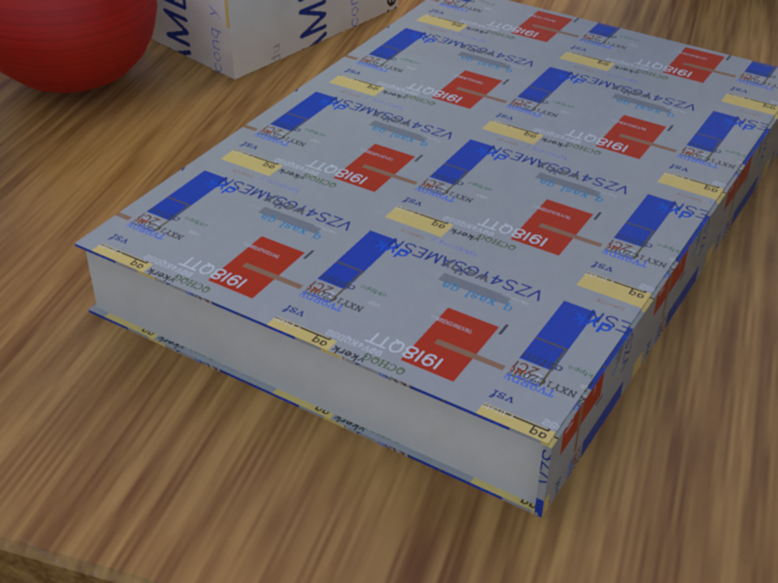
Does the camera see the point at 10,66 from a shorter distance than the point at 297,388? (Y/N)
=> N
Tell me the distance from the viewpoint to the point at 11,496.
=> 261 millimetres
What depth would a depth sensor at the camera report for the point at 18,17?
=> 376 millimetres
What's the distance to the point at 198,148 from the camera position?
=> 387 millimetres
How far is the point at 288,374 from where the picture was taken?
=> 283 millimetres
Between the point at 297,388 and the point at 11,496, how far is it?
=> 74 millimetres
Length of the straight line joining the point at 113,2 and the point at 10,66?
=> 44 millimetres
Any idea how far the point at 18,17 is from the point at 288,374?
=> 179 millimetres
